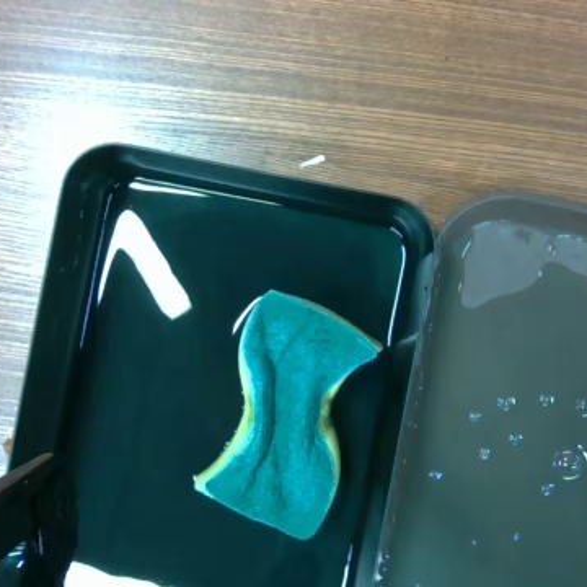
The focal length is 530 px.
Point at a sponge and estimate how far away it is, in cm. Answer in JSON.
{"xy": [273, 475], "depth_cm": 26.9}
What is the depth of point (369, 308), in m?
0.30
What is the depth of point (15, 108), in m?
0.30
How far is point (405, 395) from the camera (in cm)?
29.4
